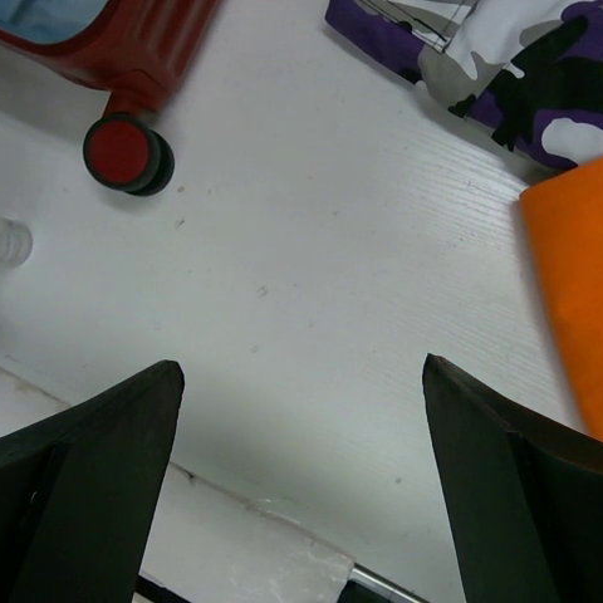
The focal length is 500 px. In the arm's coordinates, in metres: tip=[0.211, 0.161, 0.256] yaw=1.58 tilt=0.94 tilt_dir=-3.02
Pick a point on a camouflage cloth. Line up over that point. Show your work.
Camouflage cloth: at (563, 78)
Spot straight below the gripper: (363, 347)
Error right in the picture ≈ 0.133 m
Error up in the picture ≈ 0.166 m
Picture right, in the arm's axes = (cos(yaw), sin(yaw)) = (cos(1.58), sin(1.58)) = (-0.009, 1.000)
Picture up, in the arm's axes = (-sin(yaw), cos(yaw)) = (-1.000, -0.009)
Move = error right * picture right + error up * picture up = 0.133 * (-0.009, 1.000) + 0.166 * (-1.000, -0.009) = (-0.167, 0.132) m
Goal = tip + move = (0.211, 0.161) + (-0.167, 0.132) = (0.044, 0.293) m
Distance to move = sqrt((-0.167)^2 + 0.132^2) = 0.213 m
Lined up to begin with (within 0.02 m)? 0.213 >= 0.02, so no
